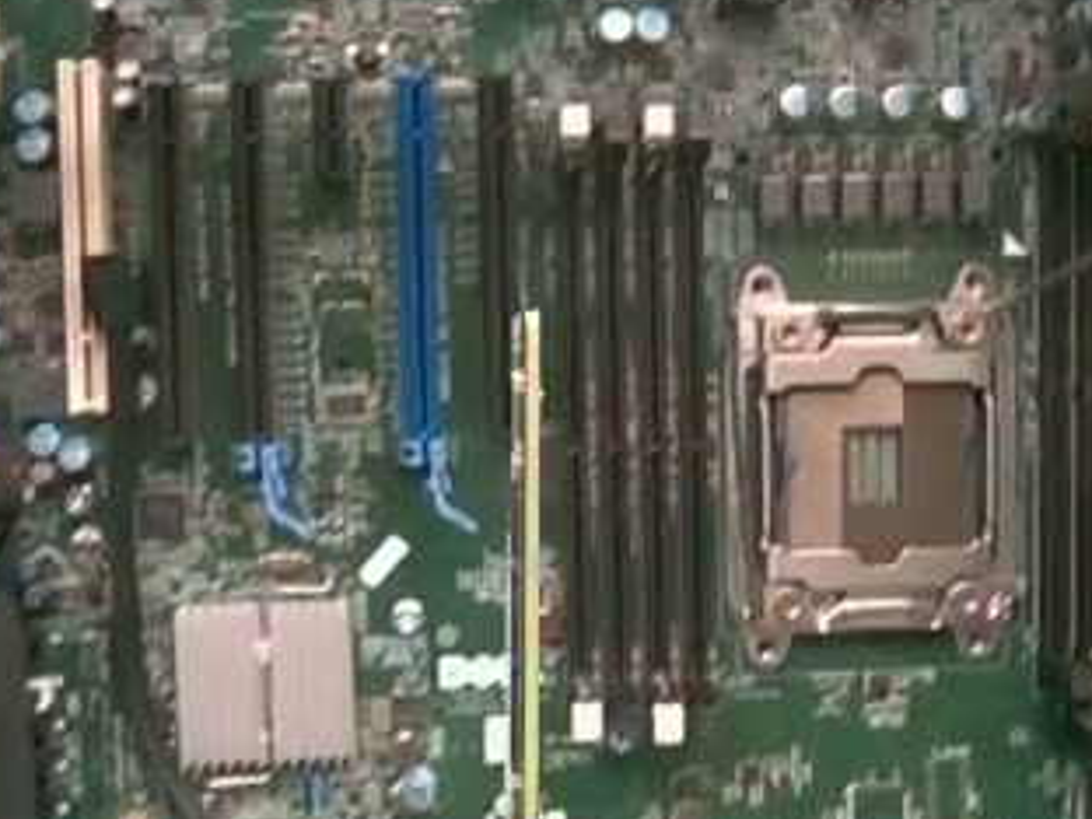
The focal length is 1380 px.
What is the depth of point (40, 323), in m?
0.35
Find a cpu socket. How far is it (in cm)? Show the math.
Pixel: (869, 484)
Endpoints: (867, 305), (880, 630)
Span in pixels = √((880 − 867)² + (630 − 305)²) = 325 px
True span ≈ 8.4 cm
Distance = focal length × true span / span in pixels = 1380 × 8.4 / 325 = 35.7 cm
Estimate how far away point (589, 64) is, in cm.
35.1
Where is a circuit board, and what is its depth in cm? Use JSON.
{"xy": [771, 152], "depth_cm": 35.3}
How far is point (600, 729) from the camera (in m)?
0.34
